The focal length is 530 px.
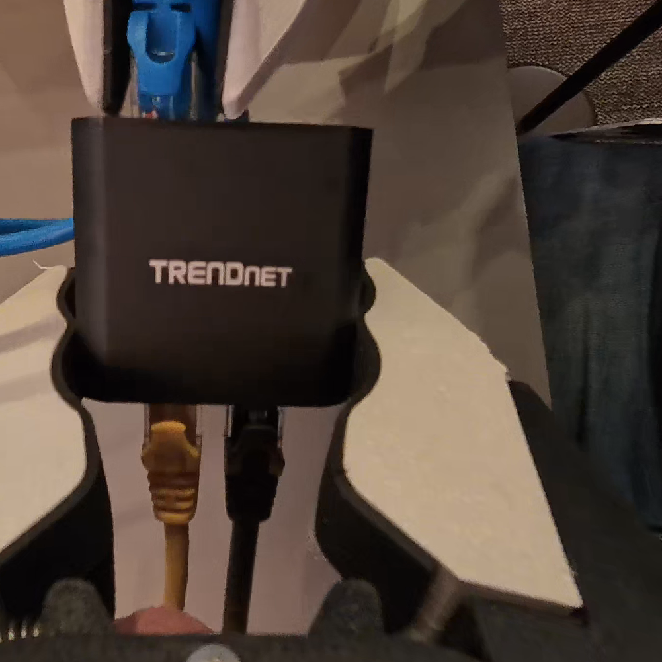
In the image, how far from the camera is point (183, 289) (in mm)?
90

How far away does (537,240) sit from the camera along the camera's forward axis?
13.39 inches

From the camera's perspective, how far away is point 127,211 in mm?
85

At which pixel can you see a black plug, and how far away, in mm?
[252,457], 106 mm

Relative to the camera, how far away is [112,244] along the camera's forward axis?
0.280 ft

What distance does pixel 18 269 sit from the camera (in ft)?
0.88

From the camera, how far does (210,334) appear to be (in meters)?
0.09

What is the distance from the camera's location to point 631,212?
33.4 centimetres

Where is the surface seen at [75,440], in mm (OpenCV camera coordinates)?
(-38, 16, 72)

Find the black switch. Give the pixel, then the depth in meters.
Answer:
(221,223), 0.089 meters

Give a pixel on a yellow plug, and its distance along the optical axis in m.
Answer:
(169,457), 0.100 m

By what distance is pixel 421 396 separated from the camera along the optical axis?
0.09 m
